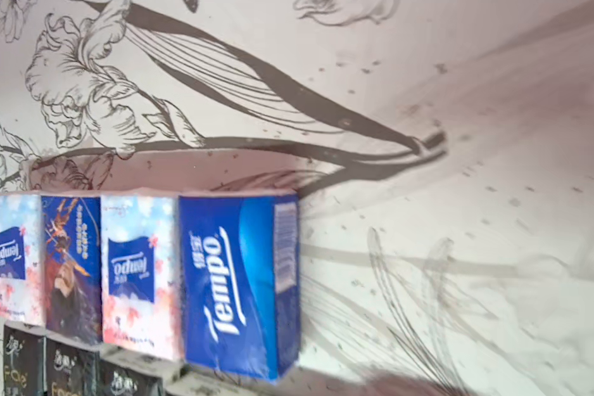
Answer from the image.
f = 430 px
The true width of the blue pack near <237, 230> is 5.1 cm.
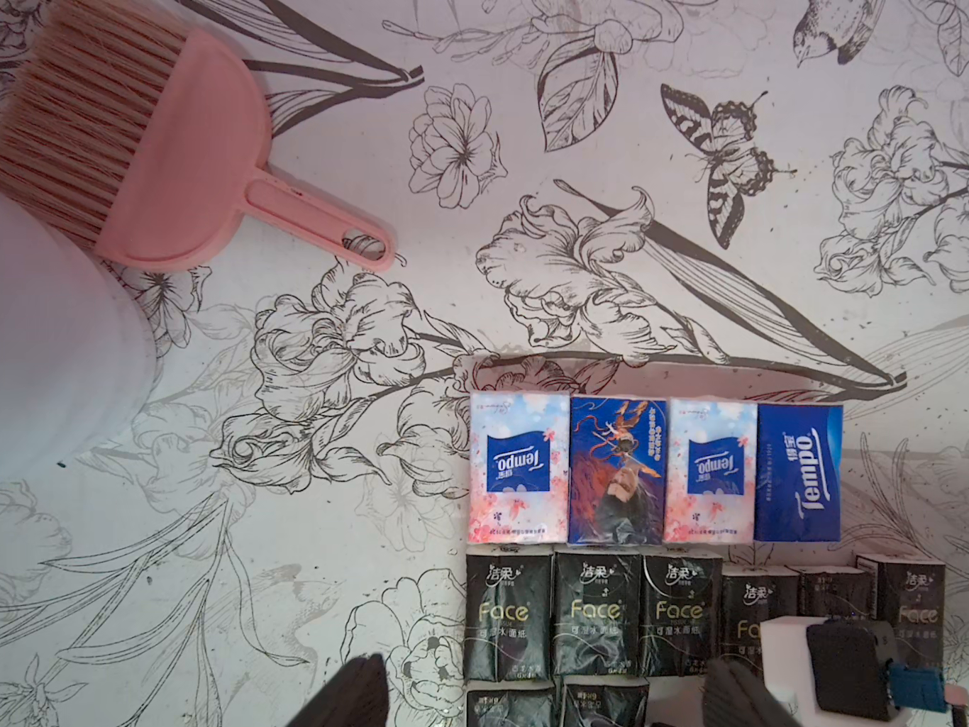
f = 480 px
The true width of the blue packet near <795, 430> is 4.8 cm.
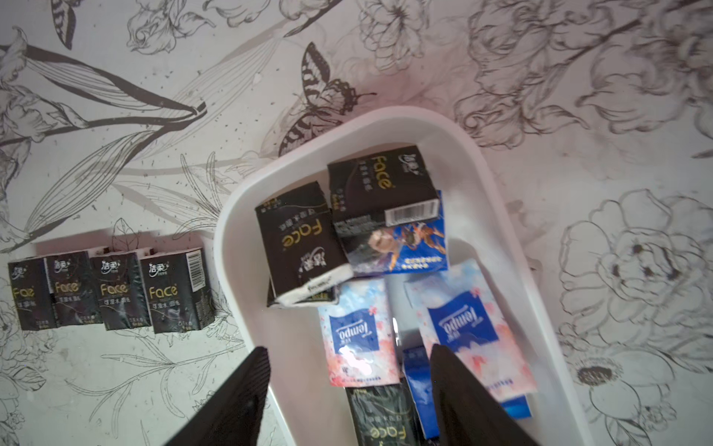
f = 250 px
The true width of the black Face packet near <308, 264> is 4.5 cm.
